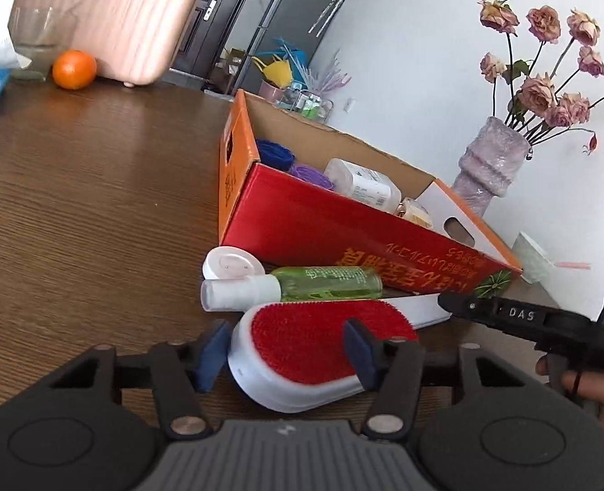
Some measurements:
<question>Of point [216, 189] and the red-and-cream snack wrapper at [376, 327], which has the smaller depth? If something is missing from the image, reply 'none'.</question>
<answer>none</answer>
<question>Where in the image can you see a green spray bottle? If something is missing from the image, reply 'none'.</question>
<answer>[313, 283]</answer>
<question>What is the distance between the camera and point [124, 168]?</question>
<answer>Looking through the camera, point [124, 168] is about 25.4 centimetres away.</answer>
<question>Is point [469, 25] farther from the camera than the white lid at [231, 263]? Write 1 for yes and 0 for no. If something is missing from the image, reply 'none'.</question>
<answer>1</answer>
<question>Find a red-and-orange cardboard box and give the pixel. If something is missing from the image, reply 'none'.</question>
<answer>[317, 226]</answer>
